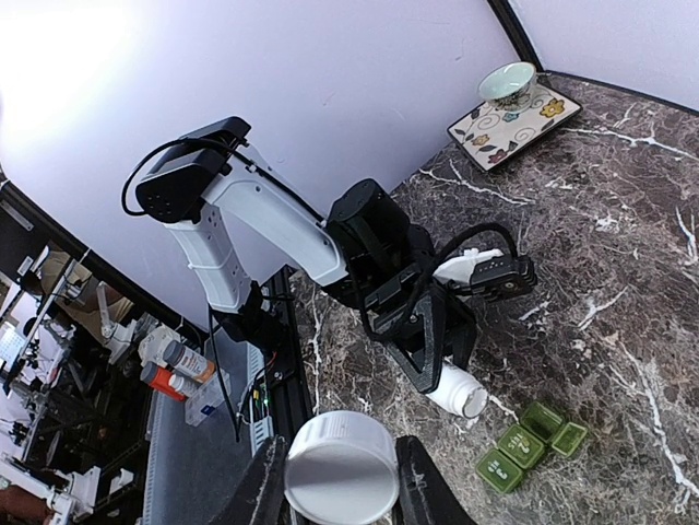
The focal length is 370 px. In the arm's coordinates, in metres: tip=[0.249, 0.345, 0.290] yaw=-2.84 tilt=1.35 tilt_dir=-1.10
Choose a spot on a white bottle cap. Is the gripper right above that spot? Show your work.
White bottle cap: at (341, 476)
Where the gripper would land: (340, 453)
Offset right in the image ≈ 0.008 m
Offset up in the image ≈ -0.010 m
Image right, in the arm's axes = (cos(yaw), sin(yaw)) = (cos(-2.84), sin(-2.84)) = (-0.955, -0.297)
Image up, in the arm's axes = (-sin(yaw), cos(yaw)) = (0.297, -0.955)
Move = offset right · image right + offset up · image up = 0.008 · (-0.955, -0.297) + (-0.010) · (0.297, -0.955) = (-0.011, 0.007) m
New position = tip + move = (0.249, 0.345) + (-0.011, 0.007) = (0.238, 0.352) m
Length of the move = √((-0.011)² + 0.007²) = 0.013 m
Lined up (within 0.02 m)? 0.013 < 0.02, so yes
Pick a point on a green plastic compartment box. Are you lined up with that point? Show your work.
Green plastic compartment box: at (498, 470)
Where the gripper would land: (340, 453)
Offset right in the image ≈ -0.022 m (measured in the arm's xy plane; from this camera angle, the point appears right of the landing spot)
Offset up in the image ≈ 0.052 m (measured in the arm's xy plane; from this camera angle, the point appears below the landing spot)
Image right, in the arm's axes = (cos(yaw), sin(yaw)) = (cos(-2.84), sin(-2.84)) = (-0.955, -0.297)
Image up, in the arm's axes = (-sin(yaw), cos(yaw)) = (0.297, -0.955)
Move = offset right · image right + offset up · image up = -0.022 · (-0.955, -0.297) + 0.052 · (0.297, -0.955) = (0.036, -0.043) m
New position = tip + move = (0.249, 0.345) + (0.036, -0.043) = (0.285, 0.302) m
Length of the move = √(0.036² + (-0.043)²) = 0.056 m
Lined up (within 0.02 m)? 0.056 ≥ 0.02, so no
